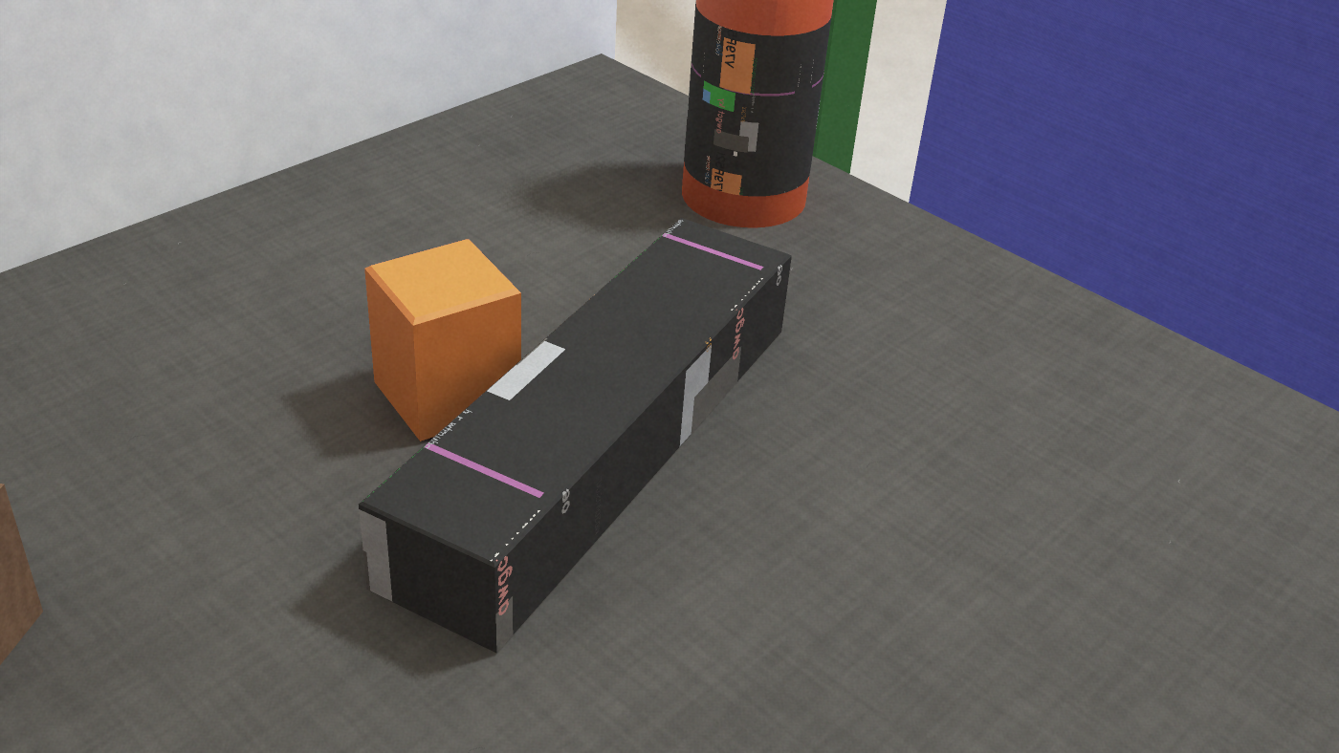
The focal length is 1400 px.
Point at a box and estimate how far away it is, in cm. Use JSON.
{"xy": [571, 434], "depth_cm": 41.3}
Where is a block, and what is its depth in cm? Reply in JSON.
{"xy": [441, 332], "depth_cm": 43.7}
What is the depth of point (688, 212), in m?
0.587
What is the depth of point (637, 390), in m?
0.431
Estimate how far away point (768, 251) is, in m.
0.500
